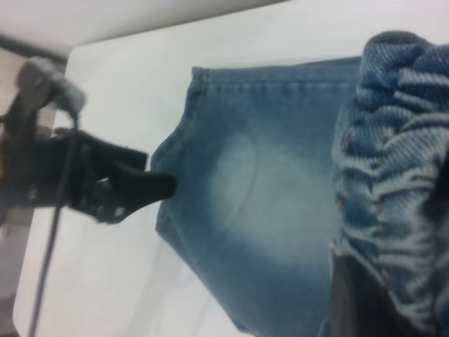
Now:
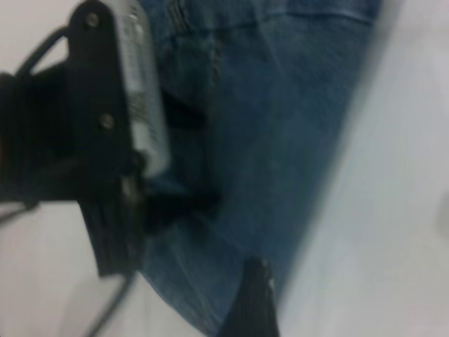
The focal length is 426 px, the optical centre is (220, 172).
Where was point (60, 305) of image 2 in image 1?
out of view
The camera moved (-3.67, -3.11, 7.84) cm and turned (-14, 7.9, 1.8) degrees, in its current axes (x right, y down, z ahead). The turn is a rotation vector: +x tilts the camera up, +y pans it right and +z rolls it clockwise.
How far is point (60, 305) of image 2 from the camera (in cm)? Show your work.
In image 1: out of view, so can't triangulate
Estimated depth ~ 49.9 cm
